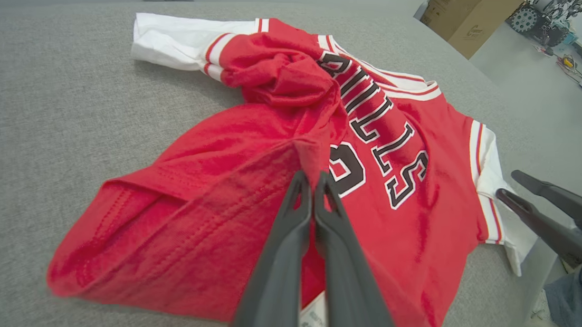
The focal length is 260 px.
The camera is separated from the spot at pixel (63, 170) by 14.3 centimeters.
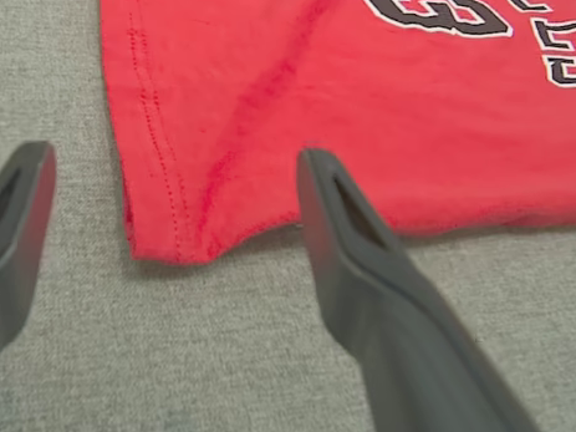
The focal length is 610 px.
The camera is separated from the spot at pixel (406, 65) by 26.1 centimeters.
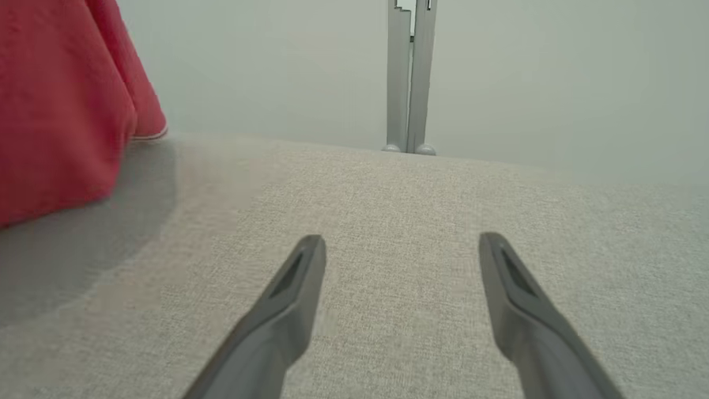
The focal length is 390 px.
The camera is separated from the spot at pixel (305, 313) by 8.9 centimeters.
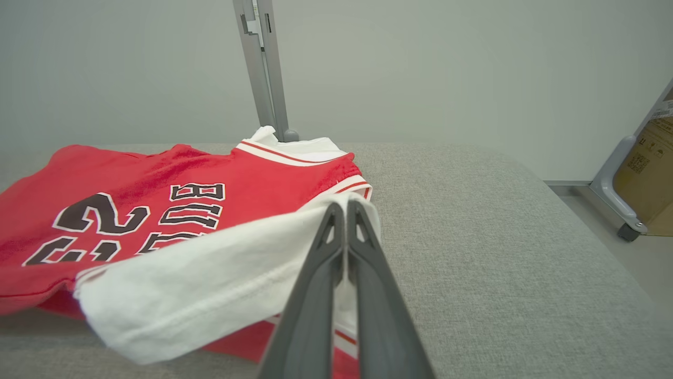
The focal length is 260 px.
The camera is separated from the spot at pixel (538, 303) by 18.8 centimeters.
